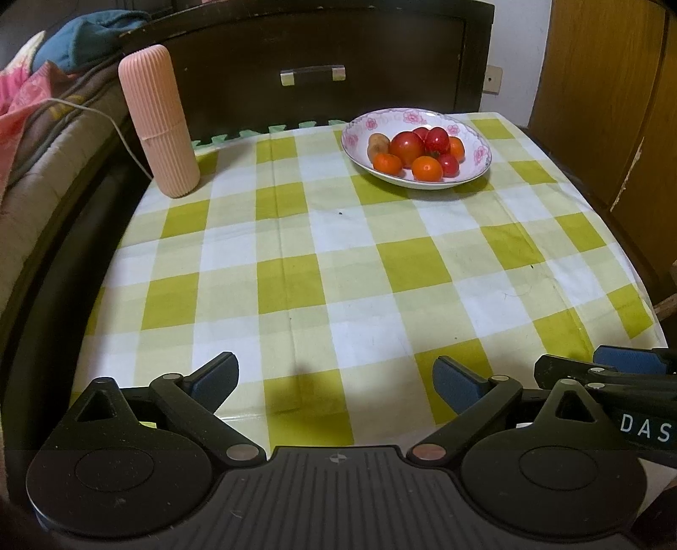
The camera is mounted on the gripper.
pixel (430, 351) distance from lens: 23.1 centimeters
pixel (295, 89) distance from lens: 40.0 centimeters
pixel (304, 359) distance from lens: 23.0 centimeters
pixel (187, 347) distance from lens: 23.3 centimeters
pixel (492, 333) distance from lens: 23.5 centimeters
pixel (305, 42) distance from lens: 34.2 centimeters
